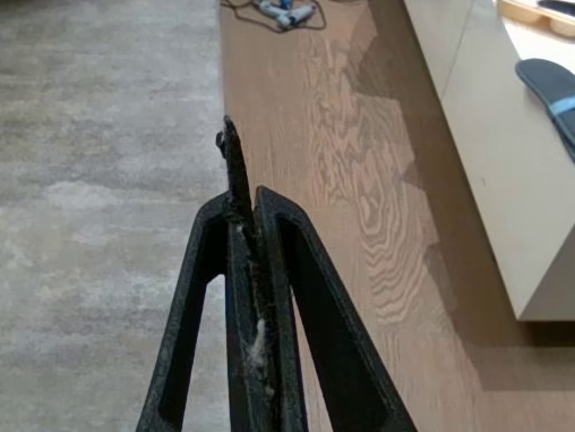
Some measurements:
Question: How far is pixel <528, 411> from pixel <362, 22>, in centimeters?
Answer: I get 115.2 centimeters.

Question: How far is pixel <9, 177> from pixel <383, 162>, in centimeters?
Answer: I get 81.1 centimeters.

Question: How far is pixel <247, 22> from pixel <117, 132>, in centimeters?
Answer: I get 54.5 centimeters.

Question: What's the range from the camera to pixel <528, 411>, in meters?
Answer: Depth: 1.273 meters.

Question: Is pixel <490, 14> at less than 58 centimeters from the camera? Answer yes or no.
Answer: No

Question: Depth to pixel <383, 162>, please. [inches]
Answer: I'd estimate 65.4 inches.

